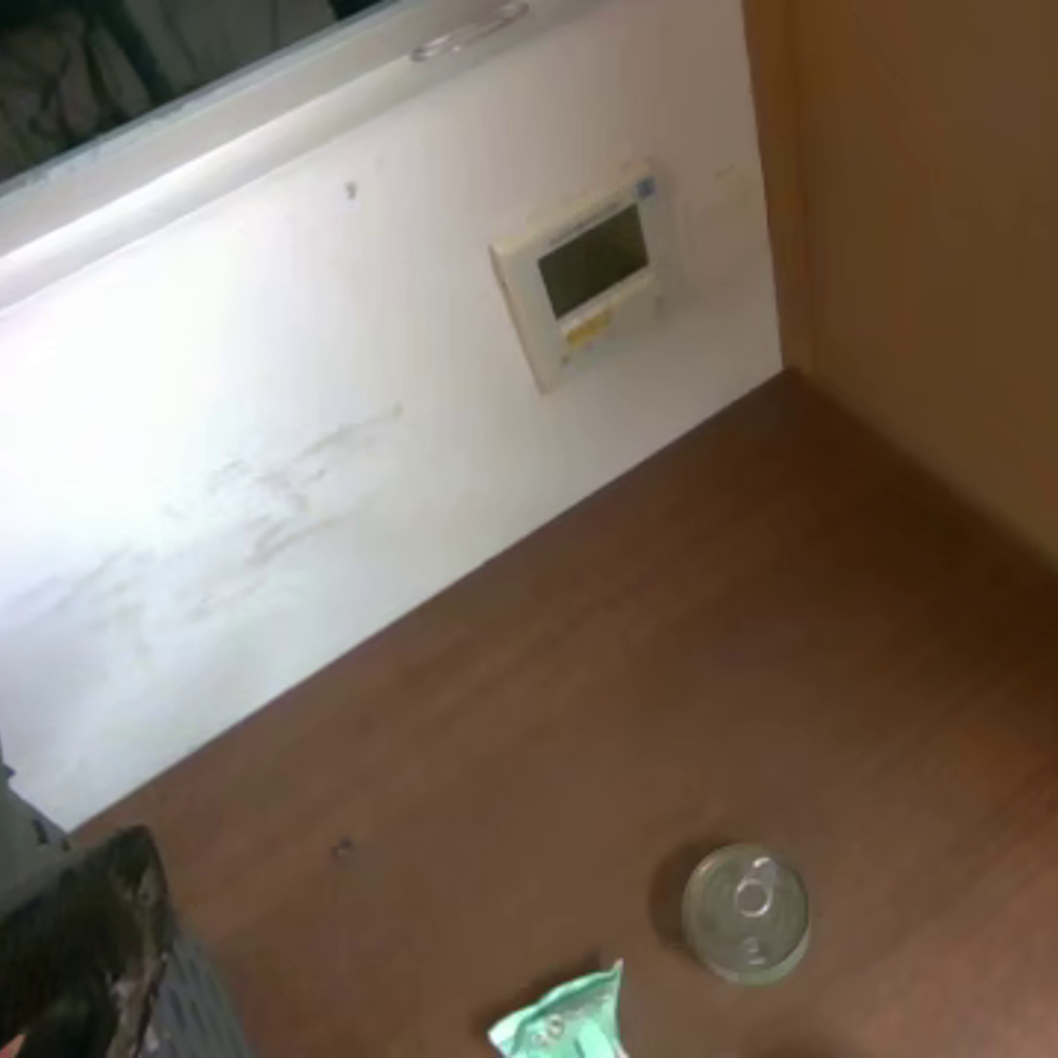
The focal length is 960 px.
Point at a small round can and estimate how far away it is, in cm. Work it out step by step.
Location: (742, 900)
Edges: (683, 913), (806, 913)
Size in pixels = 806 - 683 = 123 px
Physical size ~ 7.2 cm
Depth = focal length * physical size / size in pixels = 960 * 7.2 / 123 = 56.2 cm
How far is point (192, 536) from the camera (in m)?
0.604
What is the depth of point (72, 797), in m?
0.685
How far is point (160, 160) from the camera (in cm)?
44.3
